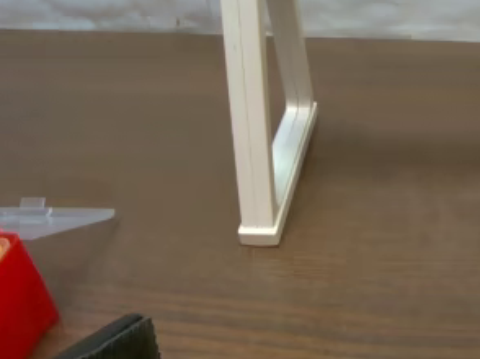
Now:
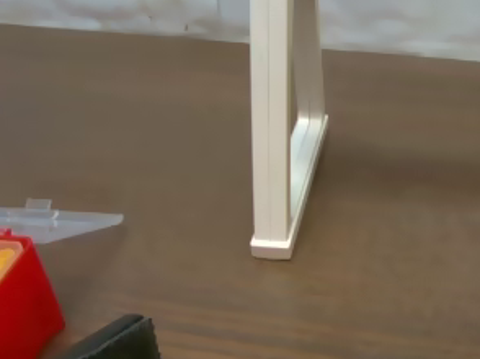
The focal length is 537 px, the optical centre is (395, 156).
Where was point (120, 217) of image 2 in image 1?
[111, 212]
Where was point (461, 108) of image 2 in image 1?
[451, 89]
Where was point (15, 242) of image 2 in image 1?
[3, 238]
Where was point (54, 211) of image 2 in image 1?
[48, 208]
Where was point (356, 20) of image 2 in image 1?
[345, 6]
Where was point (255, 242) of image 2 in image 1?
[243, 230]
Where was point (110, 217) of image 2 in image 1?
[101, 212]
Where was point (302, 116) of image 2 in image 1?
[290, 105]
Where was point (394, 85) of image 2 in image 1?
[384, 69]
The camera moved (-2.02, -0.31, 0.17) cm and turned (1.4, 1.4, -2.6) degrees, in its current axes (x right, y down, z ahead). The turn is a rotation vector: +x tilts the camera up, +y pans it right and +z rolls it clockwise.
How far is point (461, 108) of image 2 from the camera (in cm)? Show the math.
In image 1: (451, 89)
Lens distortion: small
Without the rotation = (451, 89) rotated by (-1.4, -1.4, 2.6) degrees = (440, 105)
Disparity in x = 440 - 461 = -21 px
Pixels from centre = 440 - 395 = 45 px
Depth = (focal length × move right - pixels from centre × move ahead) / disparity = (537 × (-2.02) - 45 × 0.17) / (-21) = (-1084.74 - 7.65) / (-21) = -1092.39 / (-21) = 52.0 cm
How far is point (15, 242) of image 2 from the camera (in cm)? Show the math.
In image 1: (3, 238)
Lens distortion: small
Without the rotation = (3, 238) rotated by (-1.4, -1.4, 2.6) degrees = (-23, 235)
Disparity in x = -23 - 15 = -38 px
Pixels from centre = -23 - 395 = -418 px
Depth = (focal length × move right - pixels from centre × move ahead) / disparity = (537 × (-2.02) - (-418) × 0.17) / (-38) = (-1084.74 - (-71.06)) / (-38) = -1013.68 / (-38) = 26.7 cm
